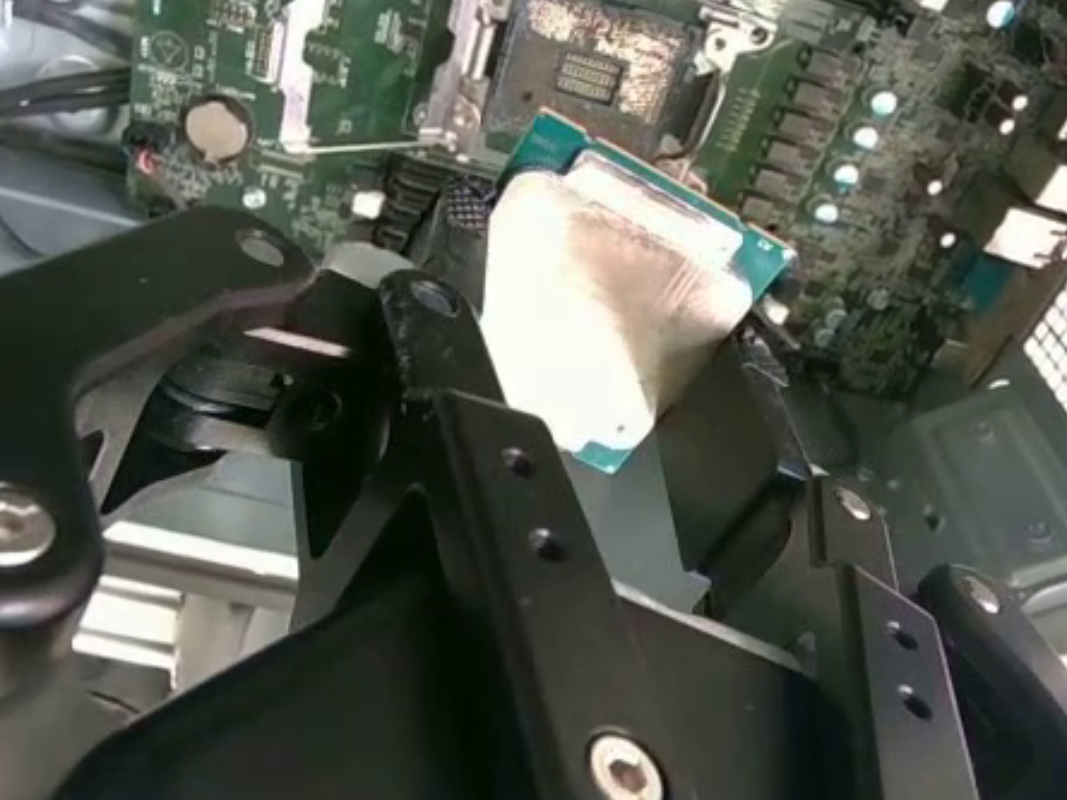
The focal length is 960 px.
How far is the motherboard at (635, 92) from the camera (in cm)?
31.1
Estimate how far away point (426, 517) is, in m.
0.086
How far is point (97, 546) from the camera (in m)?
0.064
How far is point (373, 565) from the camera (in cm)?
9.3
